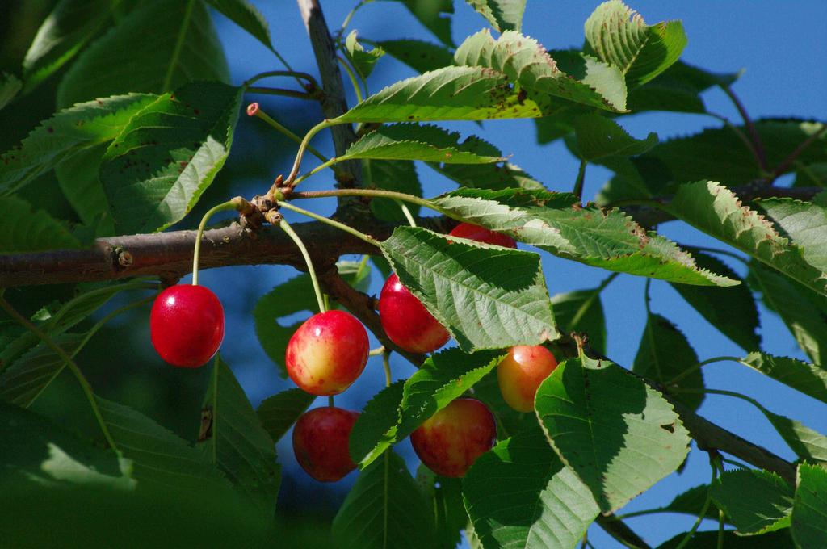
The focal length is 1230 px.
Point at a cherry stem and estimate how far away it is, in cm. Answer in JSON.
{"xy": [330, 222], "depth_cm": 29.9}
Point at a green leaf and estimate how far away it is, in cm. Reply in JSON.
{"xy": [578, 233], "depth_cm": 28.4}
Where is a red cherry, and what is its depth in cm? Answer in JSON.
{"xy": [186, 324], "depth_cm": 29.9}
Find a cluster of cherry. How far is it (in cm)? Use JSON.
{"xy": [345, 362], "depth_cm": 30.1}
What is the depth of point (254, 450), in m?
0.35
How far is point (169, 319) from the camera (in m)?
0.30
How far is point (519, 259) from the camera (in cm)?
27.6
